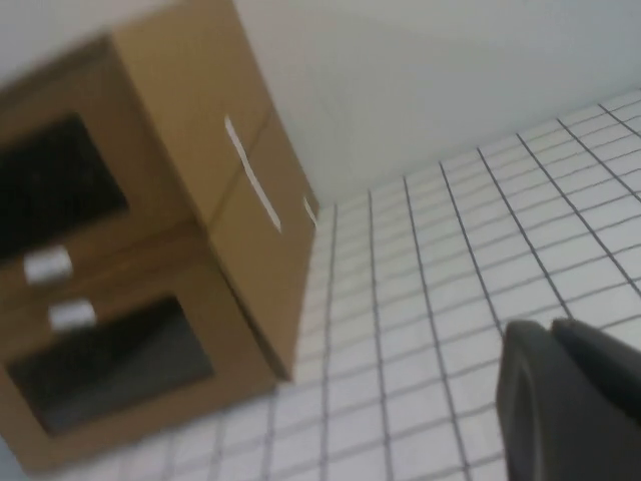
Input: Which is further off, the spot at (250, 251) or the pale wall at (421, 80)?
Output: The pale wall
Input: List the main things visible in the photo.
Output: A brown cabinet with dark panels, a white tiled floor with dark lines, a pale wall and a dark gripper part are in view.
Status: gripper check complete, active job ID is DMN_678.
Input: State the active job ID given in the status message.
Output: DMN_678
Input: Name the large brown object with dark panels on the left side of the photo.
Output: a brown cabinet
Input: What distance separates the surface at (256, 272) from the camera?
Output: 511 millimeters
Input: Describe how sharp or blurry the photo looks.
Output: blurry, with soft focus
